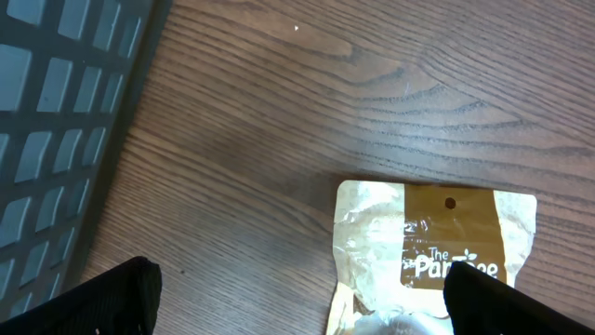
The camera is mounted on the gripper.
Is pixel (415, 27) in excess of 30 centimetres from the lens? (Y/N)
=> N
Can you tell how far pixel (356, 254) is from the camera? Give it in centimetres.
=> Somewhere near 19.5 centimetres.
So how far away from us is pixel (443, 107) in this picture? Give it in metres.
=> Roughly 0.220 metres.
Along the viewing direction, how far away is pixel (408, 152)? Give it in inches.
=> The depth is 8.9 inches.
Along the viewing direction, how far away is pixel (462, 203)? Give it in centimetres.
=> About 20.2 centimetres.
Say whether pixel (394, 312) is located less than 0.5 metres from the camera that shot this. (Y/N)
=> Y
